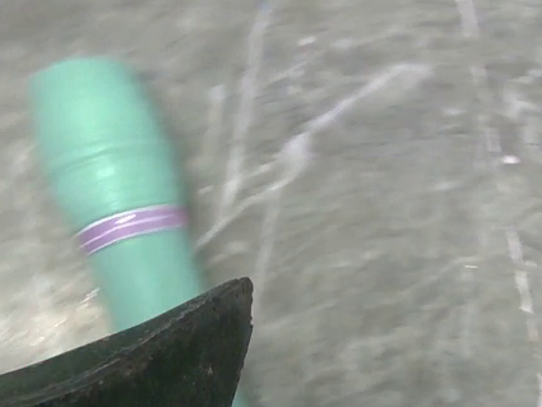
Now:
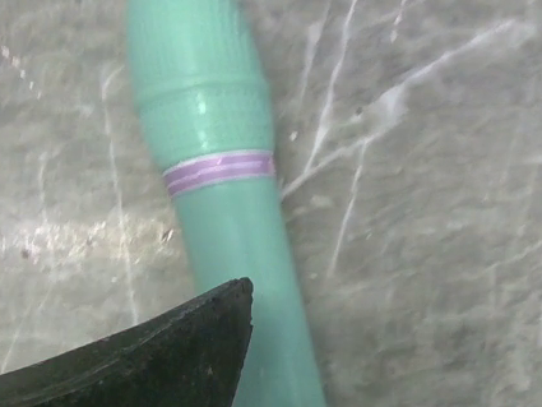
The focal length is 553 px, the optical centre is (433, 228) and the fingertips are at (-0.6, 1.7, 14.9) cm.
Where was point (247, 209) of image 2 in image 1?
[162, 260]
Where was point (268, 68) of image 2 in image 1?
[175, 130]
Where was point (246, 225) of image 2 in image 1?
[163, 275]
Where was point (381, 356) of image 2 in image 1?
[310, 385]
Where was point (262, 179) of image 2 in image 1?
[173, 230]
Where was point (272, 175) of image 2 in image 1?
[183, 226]
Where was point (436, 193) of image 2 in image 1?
[349, 227]
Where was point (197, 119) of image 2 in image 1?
[104, 181]
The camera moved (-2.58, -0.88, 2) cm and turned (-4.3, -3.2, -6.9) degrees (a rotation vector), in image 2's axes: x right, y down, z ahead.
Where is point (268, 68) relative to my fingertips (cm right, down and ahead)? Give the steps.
Match in image 1: (175, 130)
Lens distortion: small
Corrected for the turn = (175, 130) rotated by (4.3, 3.2, 6.9) degrees = (223, 61)
Disparity in x = 223 - 268 = -45 px
Pixels from centre = 223 - 433 = -210 px
Depth = (focal length × move right - pixels from centre × move ahead) / disparity = (553 × (-2.58) - (-210) × 2) / (-45) = (-1426.74 - (-420)) / (-45) = -1006.74 / (-45) = 22.4 cm
Right of the camera = (x - centre x) × depth / focal length = (268 - 433) × 22.4 / 553 = -6.7 cm
Down from the camera = (y - centre y) × depth / focal length = (68 - 228) × 22.4 / 553 = -6.5 cm
Offset = (right, down, depth) - fingertips = (-6.7, -6.5, 22.4) - (-0.6, 1.7, 14.9) = (-6.1, -8.2, 7.5) cm
If I closed now, would that point be between the fingertips? no
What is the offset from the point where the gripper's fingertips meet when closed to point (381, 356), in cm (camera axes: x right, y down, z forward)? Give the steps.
Match in image 1: (310, 385)
Lens distortion: small
Corrected for the turn = (310, 385) rotated by (4.3, 3.2, 6.9) degrees = (329, 326)
Disparity in x = 329 - 381 = -52 px
Pixels from centre = 329 - 433 = -104 px
Depth = (focal length × move right - pixels from centre × move ahead) / disparity = (553 × (-2.58) - (-104) × 2) / (-52) = (-1426.74 - (-208)) / (-52) = -1218.74 / (-52) = 23.4 cm
Right of the camera = (x - centre x) × depth / focal length = (381 - 433) × 23.4 / 553 = -2.2 cm
Down from the camera = (y - centre y) × depth / focal length = (356 - 228) × 23.4 / 553 = 5.4 cm
Offset = (right, down, depth) - fingertips = (-2.2, 5.4, 23.4) - (-0.6, 1.7, 14.9) = (-1.6, 3.7, 8.5) cm
If I closed now, would that point be between the fingertips? no
